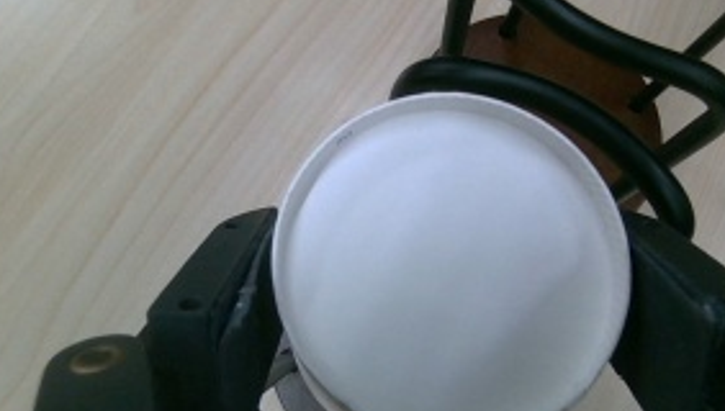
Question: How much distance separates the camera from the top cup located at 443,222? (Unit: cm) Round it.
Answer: The camera is 8 cm from the top cup located at 443,222.

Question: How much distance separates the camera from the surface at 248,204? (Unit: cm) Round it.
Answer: The camera is 23 cm from the surface at 248,204.

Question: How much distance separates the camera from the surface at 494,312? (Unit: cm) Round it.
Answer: The camera is 8 cm from the surface at 494,312.

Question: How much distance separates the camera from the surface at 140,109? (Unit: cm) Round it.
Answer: The camera is 25 cm from the surface at 140,109.

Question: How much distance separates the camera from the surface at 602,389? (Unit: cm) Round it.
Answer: The camera is 21 cm from the surface at 602,389.

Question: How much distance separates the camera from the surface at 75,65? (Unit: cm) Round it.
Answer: The camera is 25 cm from the surface at 75,65.

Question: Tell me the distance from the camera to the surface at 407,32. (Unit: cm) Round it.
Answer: 26 cm.

